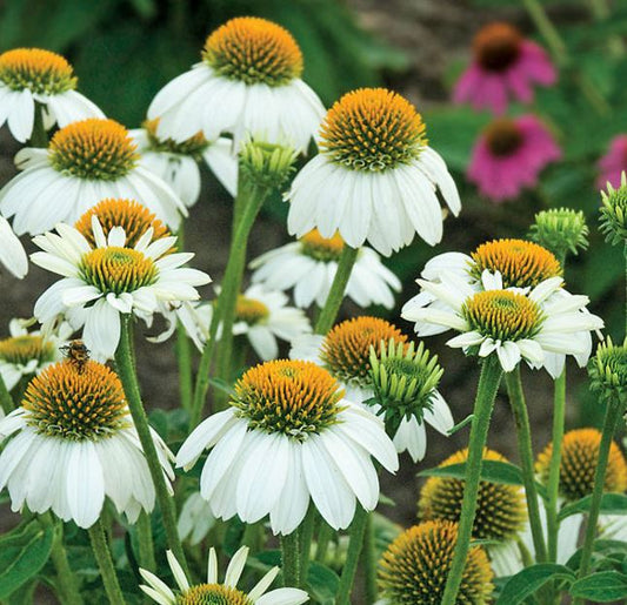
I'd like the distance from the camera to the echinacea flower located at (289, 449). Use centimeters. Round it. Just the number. 52
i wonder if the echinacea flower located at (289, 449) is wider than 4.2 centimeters Yep
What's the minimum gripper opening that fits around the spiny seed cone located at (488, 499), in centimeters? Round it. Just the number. 4
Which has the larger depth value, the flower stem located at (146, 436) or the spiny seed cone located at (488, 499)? spiny seed cone
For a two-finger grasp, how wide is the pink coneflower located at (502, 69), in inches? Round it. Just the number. 3
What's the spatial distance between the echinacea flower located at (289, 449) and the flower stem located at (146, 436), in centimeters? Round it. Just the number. 4
